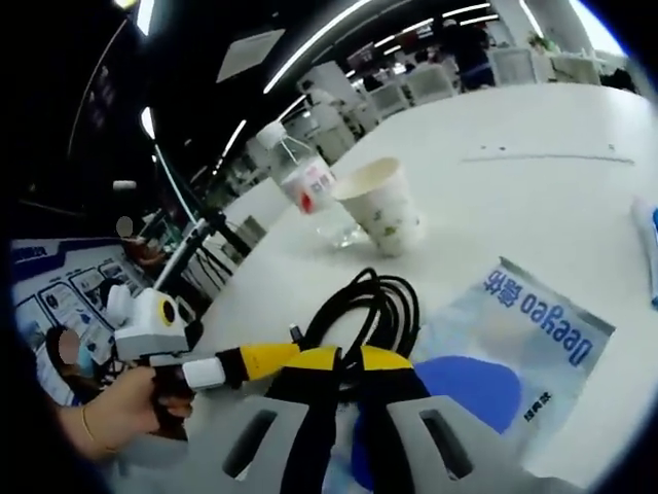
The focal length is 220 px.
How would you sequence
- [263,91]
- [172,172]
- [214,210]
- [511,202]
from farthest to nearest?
1. [263,91]
2. [214,210]
3. [172,172]
4. [511,202]

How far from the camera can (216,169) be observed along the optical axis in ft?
13.974

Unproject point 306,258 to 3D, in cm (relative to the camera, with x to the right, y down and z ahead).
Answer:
(-5.4, 1.4, 32.0)

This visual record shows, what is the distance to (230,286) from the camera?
43.8cm

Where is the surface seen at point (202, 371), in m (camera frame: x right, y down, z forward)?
(-0.107, 0.092, 0.119)

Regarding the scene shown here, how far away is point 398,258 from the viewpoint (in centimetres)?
21.2

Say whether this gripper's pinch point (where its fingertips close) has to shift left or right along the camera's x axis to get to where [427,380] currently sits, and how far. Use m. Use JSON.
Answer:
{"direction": "right", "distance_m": 0.038}

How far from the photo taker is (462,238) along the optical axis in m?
0.179

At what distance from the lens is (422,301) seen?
0.162m

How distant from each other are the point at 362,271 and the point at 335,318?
0.054 meters

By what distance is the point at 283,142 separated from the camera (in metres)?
0.215

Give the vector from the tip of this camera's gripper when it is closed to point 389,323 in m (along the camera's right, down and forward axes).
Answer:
(0.023, 0.000, 0.027)

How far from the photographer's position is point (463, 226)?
18.8 cm

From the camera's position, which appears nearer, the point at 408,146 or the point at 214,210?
the point at 408,146

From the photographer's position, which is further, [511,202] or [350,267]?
[350,267]

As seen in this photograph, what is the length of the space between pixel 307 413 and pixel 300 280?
241mm

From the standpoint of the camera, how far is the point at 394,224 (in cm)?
18.6

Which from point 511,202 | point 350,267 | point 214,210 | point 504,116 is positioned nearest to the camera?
point 511,202

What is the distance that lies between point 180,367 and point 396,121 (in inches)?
33.83

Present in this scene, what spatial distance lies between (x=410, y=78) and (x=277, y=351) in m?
2.510

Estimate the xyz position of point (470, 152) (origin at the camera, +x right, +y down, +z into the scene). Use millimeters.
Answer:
(195, -149, 269)

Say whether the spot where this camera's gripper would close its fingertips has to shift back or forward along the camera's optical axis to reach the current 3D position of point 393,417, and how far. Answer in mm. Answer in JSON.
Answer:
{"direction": "back", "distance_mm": 79}

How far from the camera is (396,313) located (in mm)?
162

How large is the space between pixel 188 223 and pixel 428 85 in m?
2.374

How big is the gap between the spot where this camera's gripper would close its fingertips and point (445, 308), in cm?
6.6

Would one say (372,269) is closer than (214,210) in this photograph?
Yes

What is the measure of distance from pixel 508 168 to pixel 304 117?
16.942 feet
